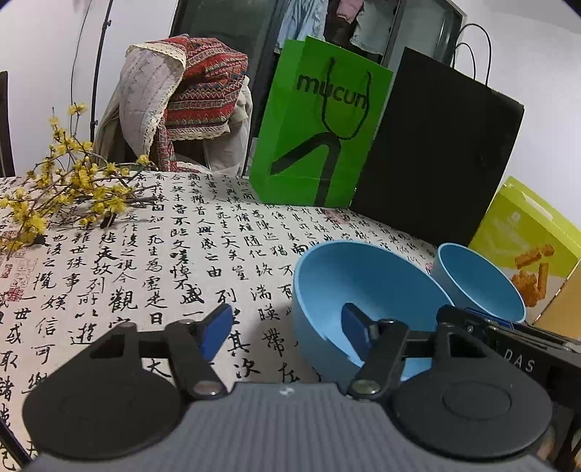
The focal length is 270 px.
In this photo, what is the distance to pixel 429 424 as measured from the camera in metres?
0.042

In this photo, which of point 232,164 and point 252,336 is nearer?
point 252,336

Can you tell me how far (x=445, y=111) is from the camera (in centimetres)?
37.7

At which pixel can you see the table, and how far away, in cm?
(145, 254), 27.2 cm

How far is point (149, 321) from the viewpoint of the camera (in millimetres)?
206

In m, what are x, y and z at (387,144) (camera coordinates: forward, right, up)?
(0.437, 0.173, 0.171)

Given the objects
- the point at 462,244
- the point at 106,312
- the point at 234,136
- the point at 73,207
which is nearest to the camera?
the point at 106,312

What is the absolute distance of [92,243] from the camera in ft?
0.845

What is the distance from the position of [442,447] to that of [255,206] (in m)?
0.413

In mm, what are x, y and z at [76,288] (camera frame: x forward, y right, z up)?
(201, -207, -46)

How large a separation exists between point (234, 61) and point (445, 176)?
80.8cm

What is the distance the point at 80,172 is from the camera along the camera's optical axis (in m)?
0.246

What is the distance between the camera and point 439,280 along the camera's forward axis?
10.60 inches

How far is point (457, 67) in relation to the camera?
6.230 feet

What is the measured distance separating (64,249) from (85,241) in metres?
0.030

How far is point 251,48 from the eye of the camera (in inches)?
58.77

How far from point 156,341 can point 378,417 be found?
0.246 feet

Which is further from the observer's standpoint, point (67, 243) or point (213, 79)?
point (213, 79)
